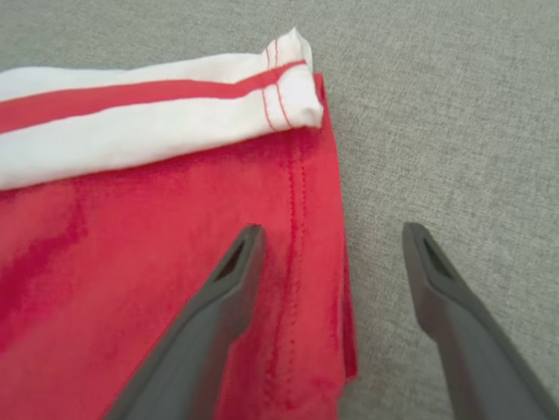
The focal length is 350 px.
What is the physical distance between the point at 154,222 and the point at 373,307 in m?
0.080

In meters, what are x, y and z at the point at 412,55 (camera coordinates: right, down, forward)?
(0.058, -0.068, 0.146)

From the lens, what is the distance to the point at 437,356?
99 millimetres

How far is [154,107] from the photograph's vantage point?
0.123m

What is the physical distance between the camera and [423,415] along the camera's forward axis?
9.5 centimetres

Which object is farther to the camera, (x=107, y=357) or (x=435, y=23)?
(x=435, y=23)

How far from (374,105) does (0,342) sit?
0.512ft

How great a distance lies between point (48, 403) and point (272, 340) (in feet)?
0.224

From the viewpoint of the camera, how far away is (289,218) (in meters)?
0.117

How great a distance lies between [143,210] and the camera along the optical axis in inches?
5.08

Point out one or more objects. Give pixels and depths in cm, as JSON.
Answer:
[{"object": "stitched leg hem", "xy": [299, 186], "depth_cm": 12.0}]

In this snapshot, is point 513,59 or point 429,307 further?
point 513,59

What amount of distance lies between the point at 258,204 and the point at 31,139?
0.083 m

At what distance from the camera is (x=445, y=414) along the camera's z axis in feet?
0.306

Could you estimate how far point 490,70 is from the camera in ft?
0.443

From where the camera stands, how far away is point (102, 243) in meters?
0.127

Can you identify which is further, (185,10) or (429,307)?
(185,10)

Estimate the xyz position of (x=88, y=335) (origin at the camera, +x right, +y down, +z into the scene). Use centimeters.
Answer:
(-5.8, 3.9, 11.3)
